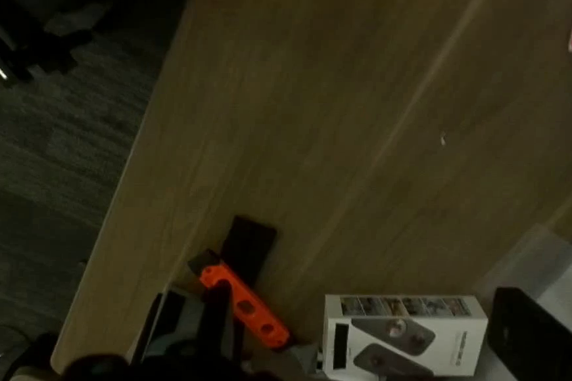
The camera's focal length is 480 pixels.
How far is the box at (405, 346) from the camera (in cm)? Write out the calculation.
Physical span: about 12.6 cm
Opposite edges: (405, 296), (405, 374)
Span in the image = 374 - 296 = 78 px
Distance = focal length * physical span / span in the image = 480 * 12.6 / 78 = 77.5 cm
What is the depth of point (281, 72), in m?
0.592
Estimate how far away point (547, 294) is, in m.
0.740
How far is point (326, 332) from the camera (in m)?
0.748
